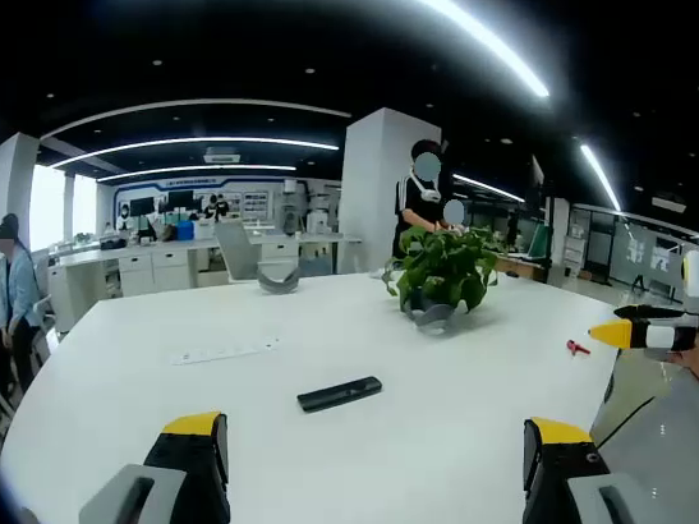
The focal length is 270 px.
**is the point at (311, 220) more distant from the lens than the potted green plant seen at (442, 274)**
yep

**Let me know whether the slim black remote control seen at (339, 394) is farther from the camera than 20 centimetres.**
yep

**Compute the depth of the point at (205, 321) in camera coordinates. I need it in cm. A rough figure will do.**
around 69 centimetres

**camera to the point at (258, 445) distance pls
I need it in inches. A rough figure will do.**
around 12 inches

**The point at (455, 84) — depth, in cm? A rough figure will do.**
around 215 centimetres

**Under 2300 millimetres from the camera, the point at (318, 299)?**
yep

